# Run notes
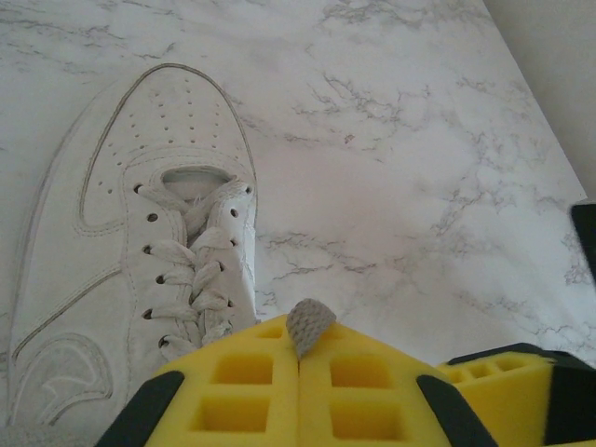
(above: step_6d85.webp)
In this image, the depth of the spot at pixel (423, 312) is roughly 280 millimeters.
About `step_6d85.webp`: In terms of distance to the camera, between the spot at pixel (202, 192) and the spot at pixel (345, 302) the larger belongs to the spot at pixel (345, 302).
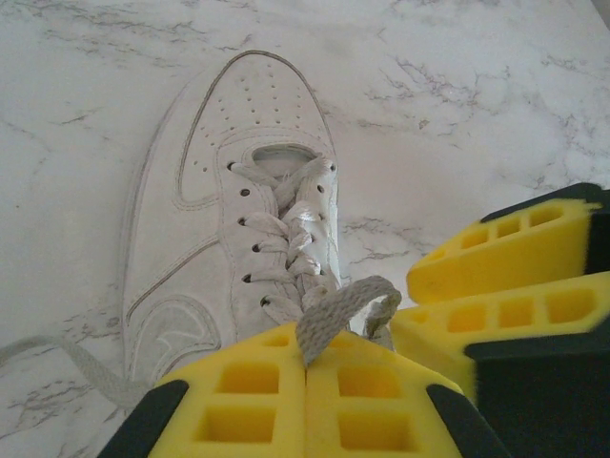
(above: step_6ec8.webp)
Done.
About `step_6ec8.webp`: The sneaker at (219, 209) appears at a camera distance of 144 millimeters.
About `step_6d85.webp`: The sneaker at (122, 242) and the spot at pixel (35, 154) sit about 95 millimeters from each other.
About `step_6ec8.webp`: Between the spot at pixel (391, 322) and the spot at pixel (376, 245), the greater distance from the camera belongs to the spot at pixel (376, 245).
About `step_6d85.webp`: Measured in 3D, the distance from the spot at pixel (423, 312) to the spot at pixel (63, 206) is 246 millimeters.
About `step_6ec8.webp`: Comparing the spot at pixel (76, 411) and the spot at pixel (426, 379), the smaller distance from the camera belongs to the spot at pixel (426, 379).
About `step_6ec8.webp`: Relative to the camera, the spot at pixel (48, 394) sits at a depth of 154 millimeters.
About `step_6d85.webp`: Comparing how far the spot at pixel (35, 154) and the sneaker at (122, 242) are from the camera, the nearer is the sneaker at (122, 242).
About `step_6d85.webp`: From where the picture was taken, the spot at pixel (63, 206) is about 143 millimeters away.
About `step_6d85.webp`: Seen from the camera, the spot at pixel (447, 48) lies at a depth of 450 millimeters.
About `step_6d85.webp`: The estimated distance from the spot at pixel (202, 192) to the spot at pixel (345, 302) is 139 millimeters.
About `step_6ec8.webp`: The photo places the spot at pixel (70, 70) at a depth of 201 millimeters.
